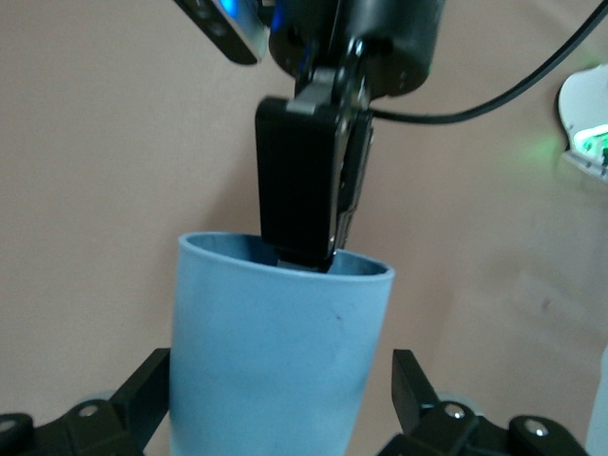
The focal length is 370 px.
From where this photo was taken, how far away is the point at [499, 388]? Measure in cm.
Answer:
58.5 centimeters
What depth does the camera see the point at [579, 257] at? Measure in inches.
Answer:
26.1 inches
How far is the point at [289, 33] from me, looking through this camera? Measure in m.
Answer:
0.158 meters
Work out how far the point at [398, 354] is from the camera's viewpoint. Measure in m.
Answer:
0.144 meters
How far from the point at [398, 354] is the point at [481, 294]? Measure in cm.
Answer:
51.0 centimeters
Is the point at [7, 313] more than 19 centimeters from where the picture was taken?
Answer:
yep
